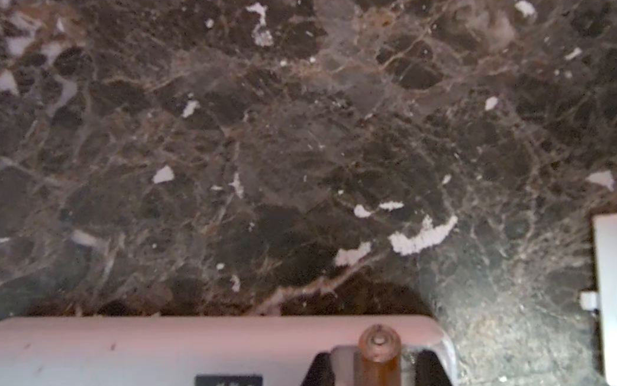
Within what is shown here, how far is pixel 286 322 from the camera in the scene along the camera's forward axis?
114mm

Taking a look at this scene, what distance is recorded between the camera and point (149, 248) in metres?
0.13

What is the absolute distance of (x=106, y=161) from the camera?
0.13 meters

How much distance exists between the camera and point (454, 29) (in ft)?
0.36

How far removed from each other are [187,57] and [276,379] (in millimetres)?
88

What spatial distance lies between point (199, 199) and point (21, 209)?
5.2cm

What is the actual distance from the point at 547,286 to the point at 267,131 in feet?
0.32

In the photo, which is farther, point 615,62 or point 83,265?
point 83,265

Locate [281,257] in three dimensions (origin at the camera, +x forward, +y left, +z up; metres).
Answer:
(0.126, 0.007, -0.018)

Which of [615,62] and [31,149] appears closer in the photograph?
[615,62]

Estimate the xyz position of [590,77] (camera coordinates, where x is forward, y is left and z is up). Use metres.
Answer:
(0.107, -0.086, 0.033)

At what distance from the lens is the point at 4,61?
5.10 inches

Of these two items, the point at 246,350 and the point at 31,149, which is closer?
the point at 246,350

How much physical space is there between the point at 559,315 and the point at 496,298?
0.80 inches

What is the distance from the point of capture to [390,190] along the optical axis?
0.391 ft

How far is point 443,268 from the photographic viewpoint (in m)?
0.12

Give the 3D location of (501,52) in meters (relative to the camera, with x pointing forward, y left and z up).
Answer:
(0.110, -0.059, 0.040)

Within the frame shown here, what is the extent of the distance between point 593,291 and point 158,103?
143 mm

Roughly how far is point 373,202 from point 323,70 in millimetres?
40

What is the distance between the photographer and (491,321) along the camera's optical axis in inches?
4.72

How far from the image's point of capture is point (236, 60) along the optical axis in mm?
121
